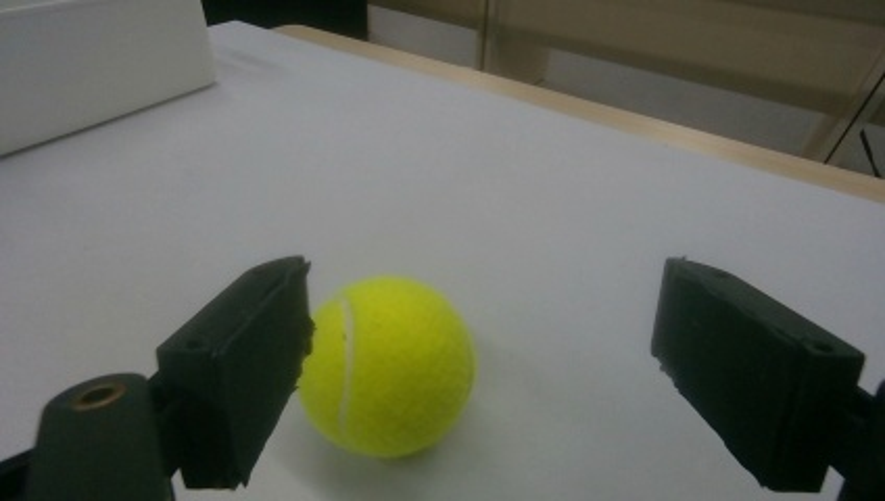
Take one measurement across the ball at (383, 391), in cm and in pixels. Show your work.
True span: about 6.3 cm
Endpoints: (368, 453), (411, 281)
Apparent span = sqrt((411 - 368)^2 + (453 - 281)^2) = 177 px
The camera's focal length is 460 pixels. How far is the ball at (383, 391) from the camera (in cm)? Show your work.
Distance = focal length * true span / apparent span = 460 * 6.3 / 177 = 16.4 cm
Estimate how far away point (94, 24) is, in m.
0.36
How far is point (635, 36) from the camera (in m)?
1.44
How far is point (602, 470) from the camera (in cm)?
18.5
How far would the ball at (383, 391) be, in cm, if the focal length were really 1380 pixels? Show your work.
Distance = focal length * true span / apparent span = 1380 * 6.3 / 177 = 49.1 cm
